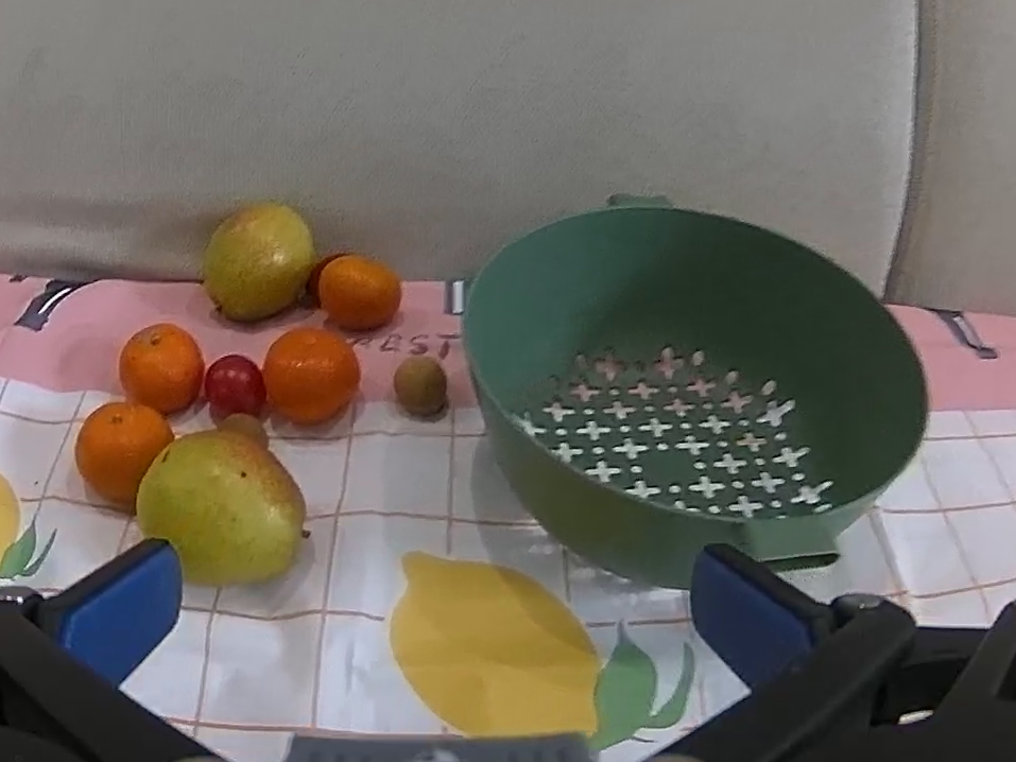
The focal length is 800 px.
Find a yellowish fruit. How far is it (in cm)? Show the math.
Position in the image: (258, 261)
Opposite edges: (258, 205), (258, 319)
Span in pixels = 319 − 205 = 114 px
Physical span ≈ 6.2 cm
Depth = focal length × physical span / span in pixels = 800 × 6.2 / 114 = 43.5 cm
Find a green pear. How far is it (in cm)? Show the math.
Position in the image: (217, 496)
Opposite edges: (166, 448), (280, 574)
Span in pixels = √((280 − 166)² + (574 − 448)²) = 170 px
Physical span ≈ 6.4 cm
Depth = focal length × physical span / span in pixels = 800 × 6.4 / 170 = 30.1 cm
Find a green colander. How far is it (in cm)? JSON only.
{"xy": [683, 380], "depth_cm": 38.7}
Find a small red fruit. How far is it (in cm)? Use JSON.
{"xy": [235, 385], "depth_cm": 36.2}
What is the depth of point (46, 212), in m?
0.451
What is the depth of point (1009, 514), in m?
0.316
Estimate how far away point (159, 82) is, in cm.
42.2
